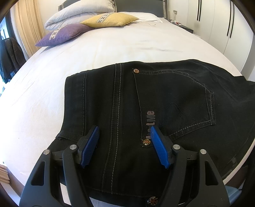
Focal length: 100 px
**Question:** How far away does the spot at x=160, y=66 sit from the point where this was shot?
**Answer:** about 7.1 inches

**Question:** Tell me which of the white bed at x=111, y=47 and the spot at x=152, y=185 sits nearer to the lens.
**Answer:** the spot at x=152, y=185

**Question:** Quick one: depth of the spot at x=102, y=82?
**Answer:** about 5.9 inches

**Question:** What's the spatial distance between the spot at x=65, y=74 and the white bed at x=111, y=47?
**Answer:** about 7.3 inches

